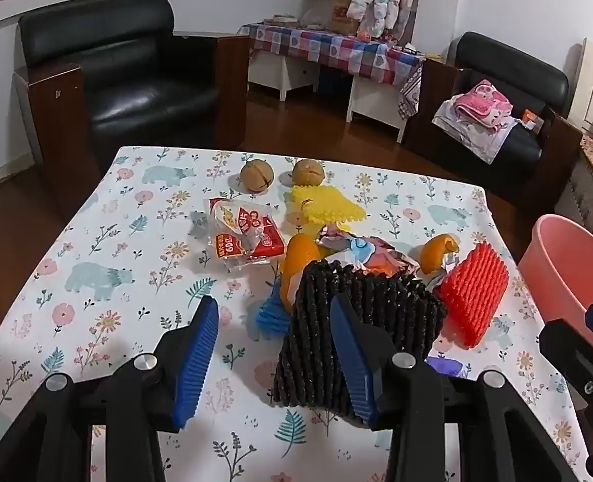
(1) is pixel x=486, y=238 nearer to camera compared to the floral counter at x=116, y=287
Solution: no
(2) Work out how far the red-and-white snack wrapper at x=246, y=231 is from the camera's viewpoint. In meters, please.
Solution: approx. 0.261m
(3) So how far away from us is pixel x=319, y=46 in this picture (meters)?
Solution: approx. 1.594m
